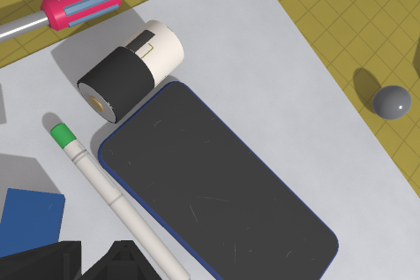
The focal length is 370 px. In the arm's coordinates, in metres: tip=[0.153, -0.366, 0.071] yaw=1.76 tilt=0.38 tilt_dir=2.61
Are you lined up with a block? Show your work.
Block: pixel (29, 221)
Going straight down, the gripper lands at: (92, 255)
Error right in the image ≈ -0.033 m
Error up in the image ≈ 0.018 m
Image right, in the arm's axes = (cos(yaw), sin(yaw)) = (cos(1.76), sin(1.76)) = (-0.188, 0.982)
Image up, in the arm's axes = (-sin(yaw), cos(yaw)) = (-0.982, -0.188)
Move = error right · image right + error up · image up = -0.033 · (-0.188, 0.982) + 0.018 · (-0.982, -0.188) = (-0.011, -0.036) m
Goal = tip + move = (0.153, -0.366) + (-0.011, -0.036) = (0.142, -0.402) m
Length of the move = √((-0.011)² + (-0.036)²) = 0.038 m
Lined up (within 0.02 m)? 0.038 ≥ 0.02, so no
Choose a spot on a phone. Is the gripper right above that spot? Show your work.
Phone: pixel (219, 200)
Going straight down, the gripper lands at: (92, 255)
Error right in the image ≈ 0.075 m
Error up in the image ≈ 0.032 m
Image right, in the arm's axes = (cos(yaw), sin(yaw)) = (cos(1.76), sin(1.76)) = (-0.188, 0.982)
Image up, in the arm's axes = (-sin(yaw), cos(yaw)) = (-0.982, -0.188)
Move = error right · image right + error up · image up = 0.075 · (-0.188, 0.982) + 0.032 · (-0.982, -0.188) = (-0.046, 0.068) m
Goal = tip + move = (0.153, -0.366) + (-0.046, 0.068) = (0.107, -0.298) m
Length of the move = √((-0.046)² + 0.068²) = 0.082 m
Lined up (within 0.02 m)? 0.082 ≥ 0.02, so no
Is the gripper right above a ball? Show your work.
Ball: pixel (392, 103)
Going straight down, the gripper lands at: (92, 255)
Error right in the image ≈ 0.209 m
Error up in the image ≈ 0.106 m
Image right, in the arm's axes = (cos(yaw), sin(yaw)) = (cos(1.76), sin(1.76)) = (-0.188, 0.982)
Image up, in the arm's axes = (-sin(yaw), cos(yaw)) = (-0.982, -0.188)
Move = error right · image right + error up · image up = 0.209 · (-0.188, 0.982) + 0.106 · (-0.982, -0.188) = (-0.143, 0.185) m
Goal = tip + move = (0.153, -0.366) + (-0.143, 0.185) = (0.010, -0.181) m
Length of the move = √((-0.143)² + 0.185²) = 0.234 m
Lined up (within 0.02 m)? 0.234 ≥ 0.02, so no
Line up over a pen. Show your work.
Pen: pixel (123, 208)
Going straight down, the gripper lands at: (92, 255)
Error right in the image ≈ 0.015 m
Error up in the image ≈ 0.027 m
Image right, in the arm's axes = (cos(yaw), sin(yaw)) = (cos(1.76), sin(1.76)) = (-0.188, 0.982)
Image up, in the arm's axes = (-sin(yaw), cos(yaw)) = (-0.982, -0.188)
Move = error right · image right + error up · image up = 0.015 · (-0.188, 0.982) + 0.027 · (-0.982, -0.188) = (-0.029, 0.010) m
Goal = tip + move = (0.153, -0.366) + (-0.029, 0.010) = (0.124, -0.356) m
Length of the move = √((-0.029)² + 0.010²) = 0.031 m
Lined up before moving (within 0.02 m)? 0.031 ≥ 0.02, so no
